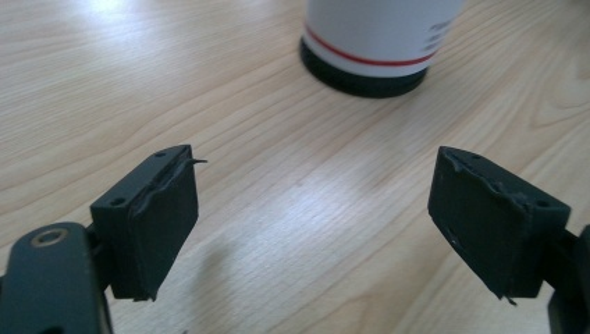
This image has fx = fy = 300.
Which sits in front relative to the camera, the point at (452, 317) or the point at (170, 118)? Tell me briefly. The point at (452, 317), I think.
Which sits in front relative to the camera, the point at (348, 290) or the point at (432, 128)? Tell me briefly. The point at (348, 290), I think.
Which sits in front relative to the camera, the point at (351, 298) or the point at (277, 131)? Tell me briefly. The point at (351, 298), I think.
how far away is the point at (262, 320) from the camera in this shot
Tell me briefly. Depth: 10.8 cm.
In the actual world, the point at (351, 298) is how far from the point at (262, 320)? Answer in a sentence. They're about 3.4 cm apart.
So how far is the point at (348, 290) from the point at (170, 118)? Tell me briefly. Around 11.9 cm, point to point.
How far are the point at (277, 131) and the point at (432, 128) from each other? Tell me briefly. Close to 8.4 cm.
